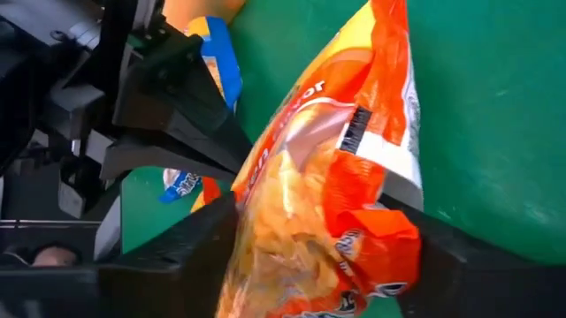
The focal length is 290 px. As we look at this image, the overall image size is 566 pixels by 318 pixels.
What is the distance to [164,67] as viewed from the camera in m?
0.125

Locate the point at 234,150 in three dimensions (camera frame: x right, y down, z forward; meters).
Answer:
(-0.023, -0.003, 0.146)

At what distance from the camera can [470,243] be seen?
0.065 metres

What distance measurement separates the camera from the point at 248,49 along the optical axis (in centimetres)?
22.9

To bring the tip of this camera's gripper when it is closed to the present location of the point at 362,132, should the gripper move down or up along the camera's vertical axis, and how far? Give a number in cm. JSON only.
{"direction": "up", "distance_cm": 2.5}

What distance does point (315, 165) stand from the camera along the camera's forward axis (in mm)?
81

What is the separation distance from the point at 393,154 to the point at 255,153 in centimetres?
4.9

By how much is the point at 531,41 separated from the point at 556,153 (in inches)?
1.50

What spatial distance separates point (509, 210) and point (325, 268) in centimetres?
6.4

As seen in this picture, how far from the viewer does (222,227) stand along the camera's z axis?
8.5 centimetres

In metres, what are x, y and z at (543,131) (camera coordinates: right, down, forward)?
(0.081, -0.008, 0.088)

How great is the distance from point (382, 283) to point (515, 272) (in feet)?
0.109

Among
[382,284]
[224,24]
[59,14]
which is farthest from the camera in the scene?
[224,24]

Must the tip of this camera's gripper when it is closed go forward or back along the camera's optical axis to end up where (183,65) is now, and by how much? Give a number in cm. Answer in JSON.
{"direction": "forward", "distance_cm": 2.7}

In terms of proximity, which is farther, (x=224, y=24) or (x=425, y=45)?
(x=224, y=24)

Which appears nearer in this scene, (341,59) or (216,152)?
(341,59)

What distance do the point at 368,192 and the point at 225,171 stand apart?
0.092m

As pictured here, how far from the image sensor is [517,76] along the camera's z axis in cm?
9.5

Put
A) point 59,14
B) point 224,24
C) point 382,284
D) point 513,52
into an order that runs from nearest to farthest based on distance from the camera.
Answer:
1. point 382,284
2. point 513,52
3. point 59,14
4. point 224,24

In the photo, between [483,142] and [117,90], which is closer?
[483,142]

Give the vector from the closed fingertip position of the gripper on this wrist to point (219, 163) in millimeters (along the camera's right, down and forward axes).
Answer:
(-42, -15, 37)

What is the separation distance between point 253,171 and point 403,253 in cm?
5.4

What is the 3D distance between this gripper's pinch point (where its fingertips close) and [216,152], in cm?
5.8

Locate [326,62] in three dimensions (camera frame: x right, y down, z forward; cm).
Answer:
(1.5, -3.1, 9.5)

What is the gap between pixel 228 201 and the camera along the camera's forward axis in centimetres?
9.5

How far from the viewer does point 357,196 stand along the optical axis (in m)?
0.075

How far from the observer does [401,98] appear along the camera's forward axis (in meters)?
0.085
